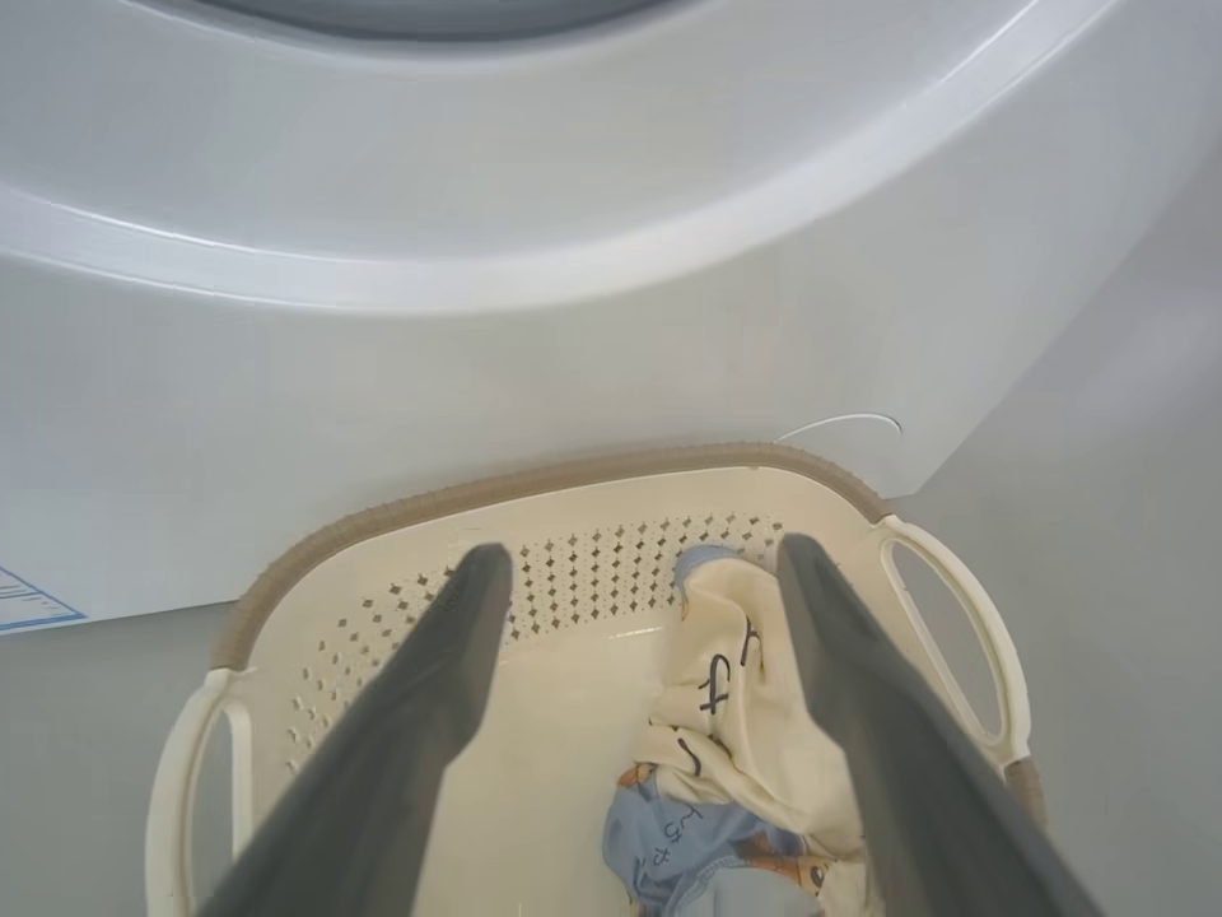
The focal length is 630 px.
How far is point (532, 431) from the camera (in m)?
0.279
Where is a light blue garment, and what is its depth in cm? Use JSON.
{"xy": [670, 845], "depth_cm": 28.2}
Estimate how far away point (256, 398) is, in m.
0.223
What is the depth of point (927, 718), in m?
0.065
